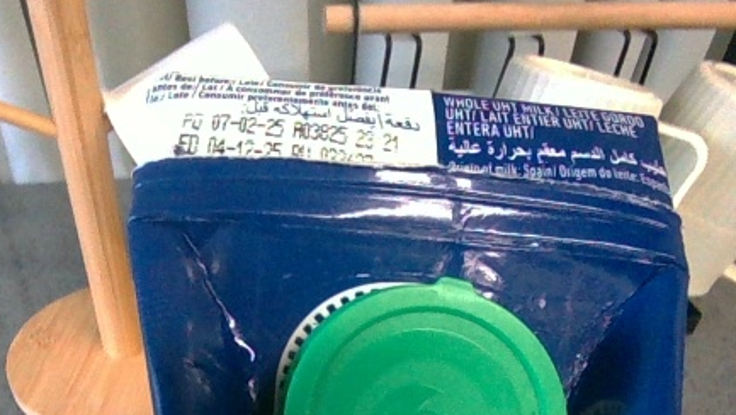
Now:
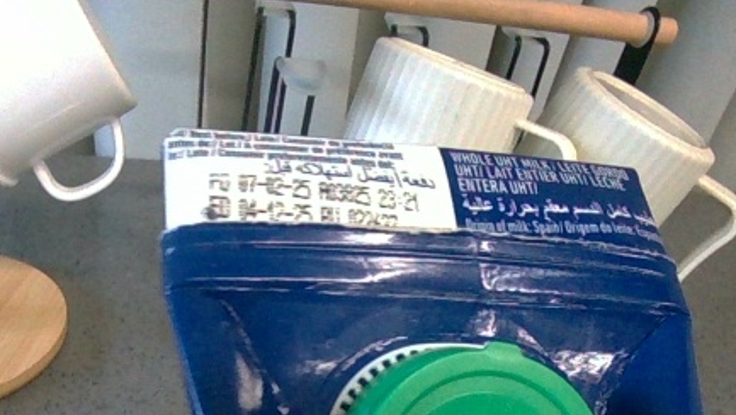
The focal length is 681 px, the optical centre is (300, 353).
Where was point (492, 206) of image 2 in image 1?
moved
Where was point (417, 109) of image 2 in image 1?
hidden
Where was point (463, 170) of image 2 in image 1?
moved
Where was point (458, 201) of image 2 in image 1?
moved
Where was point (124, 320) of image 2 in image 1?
hidden
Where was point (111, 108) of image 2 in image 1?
hidden
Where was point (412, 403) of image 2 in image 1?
moved
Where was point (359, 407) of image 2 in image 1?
moved
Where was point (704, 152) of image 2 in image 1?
out of view
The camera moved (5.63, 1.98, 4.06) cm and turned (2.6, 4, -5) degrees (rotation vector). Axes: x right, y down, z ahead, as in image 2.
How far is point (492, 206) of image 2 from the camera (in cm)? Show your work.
Same point in image 1: it moved, so can't triangulate
Depth by eye ≈ 9.0 cm
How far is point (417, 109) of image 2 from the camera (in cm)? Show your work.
Same point in image 1: hidden, so can't triangulate
Depth by eye ≈ 27.9 cm
